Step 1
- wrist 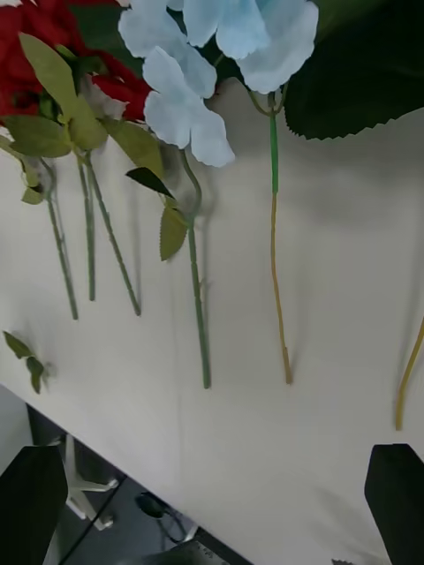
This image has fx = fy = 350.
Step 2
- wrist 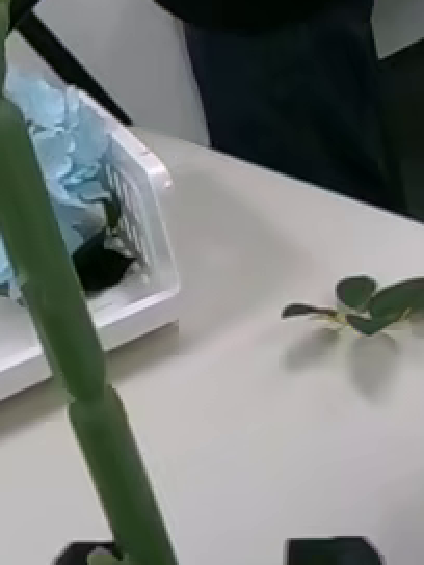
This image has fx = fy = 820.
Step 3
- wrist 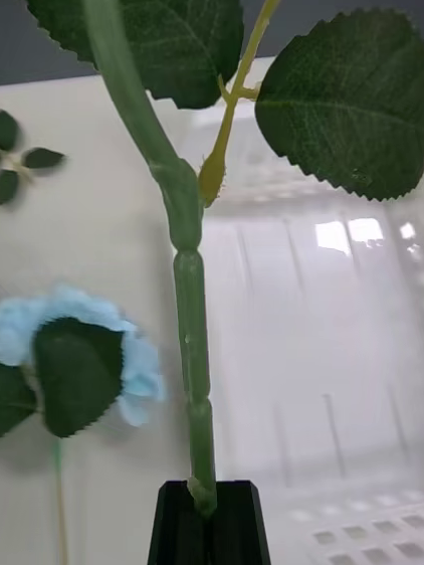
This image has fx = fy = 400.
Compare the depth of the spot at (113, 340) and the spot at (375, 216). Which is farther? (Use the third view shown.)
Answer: the spot at (375, 216)
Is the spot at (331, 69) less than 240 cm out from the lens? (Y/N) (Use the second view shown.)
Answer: Y
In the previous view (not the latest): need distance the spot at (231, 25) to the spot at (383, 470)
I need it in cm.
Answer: 75.6 cm
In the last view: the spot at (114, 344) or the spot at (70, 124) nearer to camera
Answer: the spot at (114, 344)
